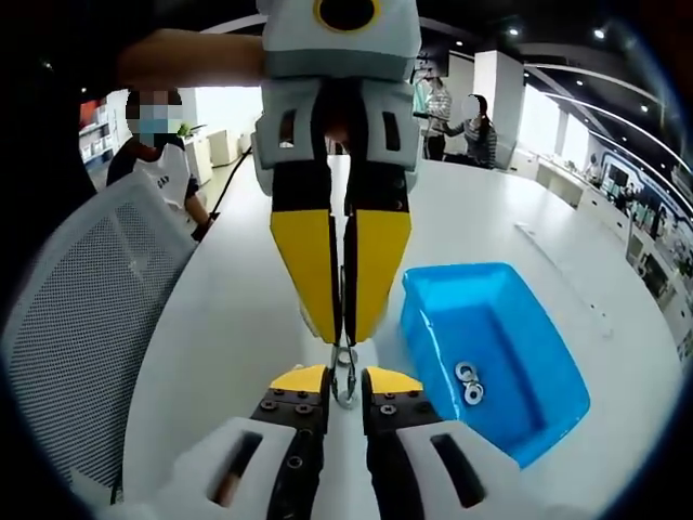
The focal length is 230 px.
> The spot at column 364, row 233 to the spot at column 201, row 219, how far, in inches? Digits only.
36.4
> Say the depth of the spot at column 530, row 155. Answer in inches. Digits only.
82.4
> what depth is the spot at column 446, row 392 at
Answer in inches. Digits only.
4.3
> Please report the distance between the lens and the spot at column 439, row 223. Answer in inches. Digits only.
13.7
